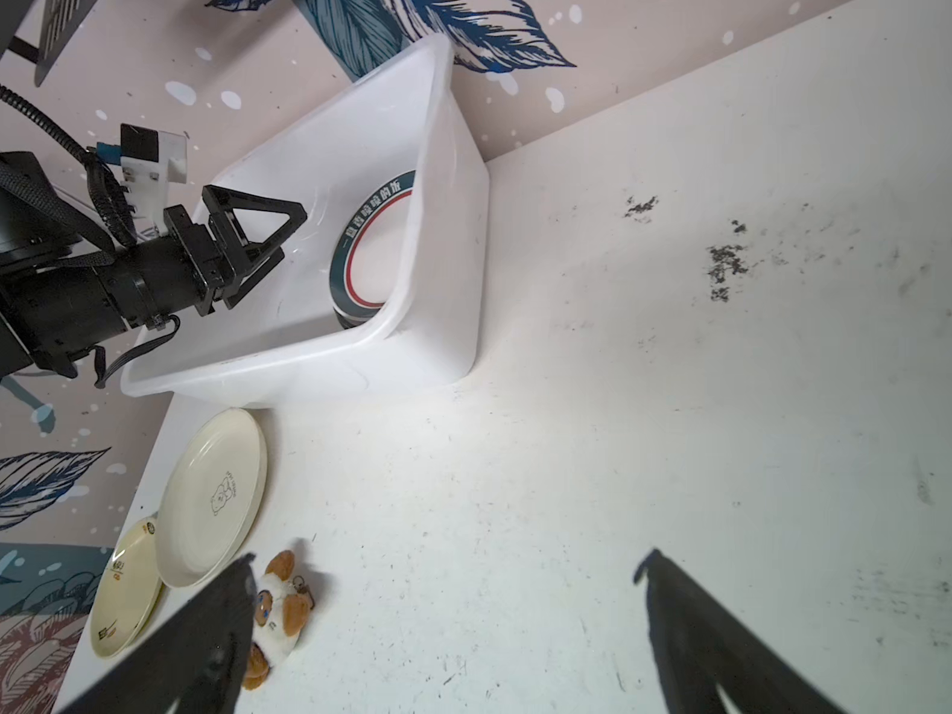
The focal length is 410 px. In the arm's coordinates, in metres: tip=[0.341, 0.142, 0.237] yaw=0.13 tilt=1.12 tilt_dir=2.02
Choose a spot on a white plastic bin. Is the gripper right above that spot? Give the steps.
White plastic bin: at (270, 353)
Where the gripper would land: (638, 600)
Error right in the image: about -0.208 m
Error up in the image: about 0.158 m
Image right, in the arm's axes = (cos(yaw), sin(yaw)) = (cos(0.13), sin(0.13)) = (0.992, 0.130)
Image up, in the arm's axes = (-sin(yaw), cos(yaw)) = (-0.130, 0.992)
Move = error right * image right + error up * image up = -0.208 * (0.992, 0.130) + 0.158 * (-0.130, 0.992) = (-0.227, 0.130) m
Goal = tip + move = (0.341, 0.142) + (-0.227, 0.130) = (0.114, 0.272) m
Length of the move = sqrt((-0.227)^2 + 0.130^2) = 0.262 m
Lined up (within 0.02 m)? 0.262 >= 0.02, so no
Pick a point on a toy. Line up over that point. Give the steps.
Toy: at (282, 594)
Where the gripper would land: (638, 600)
Error right in the image: about -0.299 m
Error up in the image: about 0.010 m
Image right, in the arm's axes = (cos(yaw), sin(yaw)) = (cos(0.13), sin(0.13)) = (0.992, 0.130)
Image up, in the arm's axes = (-sin(yaw), cos(yaw)) = (-0.130, 0.992)
Move = error right * image right + error up * image up = -0.299 * (0.992, 0.130) + 0.010 * (-0.130, 0.992) = (-0.298, -0.029) m
Goal = tip + move = (0.341, 0.142) + (-0.298, -0.029) = (0.043, 0.113) m
Length of the move = sqrt((-0.298)^2 + (-0.029)^2) = 0.299 m
Lined up before the move (within 0.02 m)? 0.299 >= 0.02, so no
